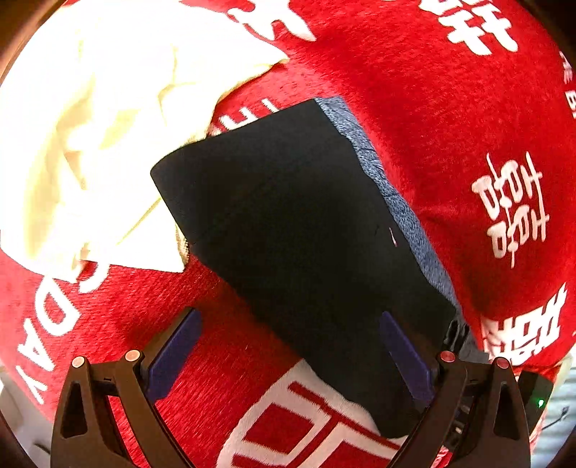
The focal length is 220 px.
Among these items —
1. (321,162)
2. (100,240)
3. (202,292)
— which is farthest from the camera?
(321,162)

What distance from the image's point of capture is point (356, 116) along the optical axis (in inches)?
8.65

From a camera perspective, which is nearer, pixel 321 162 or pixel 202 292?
pixel 202 292

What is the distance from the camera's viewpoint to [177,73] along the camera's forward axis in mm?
106

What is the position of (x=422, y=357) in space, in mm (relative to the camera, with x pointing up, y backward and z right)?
(-43, -66, 51)

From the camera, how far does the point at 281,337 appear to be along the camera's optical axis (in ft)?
0.394

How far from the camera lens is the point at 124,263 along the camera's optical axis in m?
0.086

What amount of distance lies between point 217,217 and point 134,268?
5.0 cm

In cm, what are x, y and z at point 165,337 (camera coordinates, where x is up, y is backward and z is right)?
(-3.8, -7.6, -5.0)

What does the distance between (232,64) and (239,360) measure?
0.210 metres

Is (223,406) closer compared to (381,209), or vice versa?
(223,406)

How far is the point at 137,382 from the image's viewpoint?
0.162 ft

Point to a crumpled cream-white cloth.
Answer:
(90, 126)

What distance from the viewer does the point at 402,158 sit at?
26.1 centimetres

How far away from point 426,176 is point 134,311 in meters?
0.363

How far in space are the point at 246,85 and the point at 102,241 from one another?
0.499 ft

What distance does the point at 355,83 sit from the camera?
0.748 feet

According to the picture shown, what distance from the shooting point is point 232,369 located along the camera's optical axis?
4.14 inches
